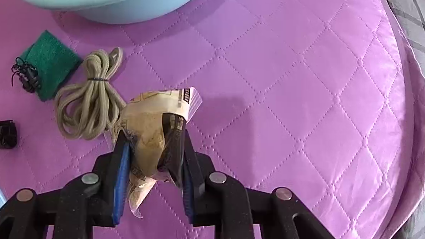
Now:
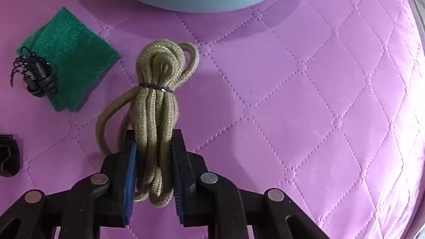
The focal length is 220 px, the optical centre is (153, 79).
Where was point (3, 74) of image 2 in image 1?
[5, 78]
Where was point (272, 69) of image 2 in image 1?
[192, 57]
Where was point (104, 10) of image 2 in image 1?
[74, 29]
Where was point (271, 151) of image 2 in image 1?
[190, 121]
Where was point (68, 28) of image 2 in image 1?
[49, 44]
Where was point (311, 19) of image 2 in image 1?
[234, 12]
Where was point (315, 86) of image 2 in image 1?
[234, 67]
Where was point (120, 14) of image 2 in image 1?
[83, 31]
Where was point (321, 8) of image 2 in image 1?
[247, 2]
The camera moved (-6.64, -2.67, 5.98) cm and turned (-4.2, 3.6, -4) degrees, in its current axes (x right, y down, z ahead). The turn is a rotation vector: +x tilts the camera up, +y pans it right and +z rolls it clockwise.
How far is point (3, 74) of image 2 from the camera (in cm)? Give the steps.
Same point in image 1: (5, 78)
Lens distortion: too large to triangulate
Depth ≈ 18.0 cm
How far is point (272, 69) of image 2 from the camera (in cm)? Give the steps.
Same point in image 1: (192, 57)
Lens distortion: too large to triangulate
Depth ≈ 15.4 cm
